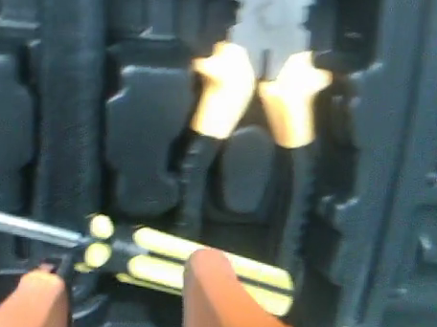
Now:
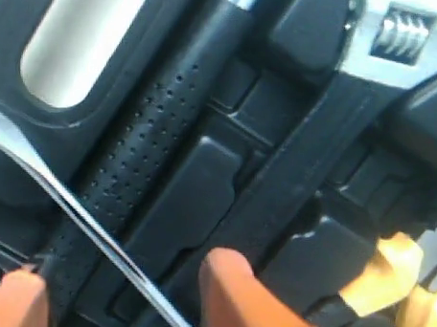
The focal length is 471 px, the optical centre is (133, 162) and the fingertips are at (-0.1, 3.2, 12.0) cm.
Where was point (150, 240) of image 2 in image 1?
out of view
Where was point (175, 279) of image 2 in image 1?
[42, 200]
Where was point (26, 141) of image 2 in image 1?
out of view
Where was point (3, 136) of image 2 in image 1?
out of view
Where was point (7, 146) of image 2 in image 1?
out of view
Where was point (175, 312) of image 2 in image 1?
[58, 228]
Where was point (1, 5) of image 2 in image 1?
out of view
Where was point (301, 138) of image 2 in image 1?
[54, 6]
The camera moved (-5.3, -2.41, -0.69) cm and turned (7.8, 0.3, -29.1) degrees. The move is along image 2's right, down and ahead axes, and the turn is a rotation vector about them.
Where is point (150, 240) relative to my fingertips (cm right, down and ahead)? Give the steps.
Match in image 1: out of view, so can't triangulate
Depth by eye ≈ 15.0 cm
Right of the camera = (x - centre x) × depth / focal length = (150 - 133) × 15.0 / 471 = 0.5 cm
Down from the camera = (y - centre y) × depth / focal length = (240 - 162) × 15.0 / 471 = 2.5 cm
From the fingertips = (right, down, depth) - fingertips = (0.5, 2.5, 15.0) - (-0.1, 3.2, 12.0) = (0.6, -0.7, 3.0) cm
Between the fingers? no
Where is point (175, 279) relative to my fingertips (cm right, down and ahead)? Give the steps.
Match in image 1: (42, 200)
Lens distortion: small
Without the rotation = (42, 200) rotated by (-7.8, -0.3, 29.1) degrees = (15, 212)
Parallax in x = 15 - 175 = -160 px
Pixels from centre = 15 - 133 = -118 px
Depth = (focal length × move right - pixels from centre × move ahead) / parallax = (471 × (-5.3) - (-118) × (-0.69)) / (-160) = (-2496.3 - 81.42) / (-160) = -2577.72 / (-160) = 16.1 cm
Right of the camera = (x - centre x) × depth / focal length = (175 - 133) × 16.1 / 471 = 1.4 cm
Down from the camera = (y - centre y) × depth / focal length = (279 - 162) × 16.1 / 471 = 4.0 cm
From the fingertips = (right, down, depth) - fingertips = (1.4, 4.0, 16.1) - (-0.1, 3.2, 12.0) = (1.5, 0.8, 4.1) cm
Between the fingers? no
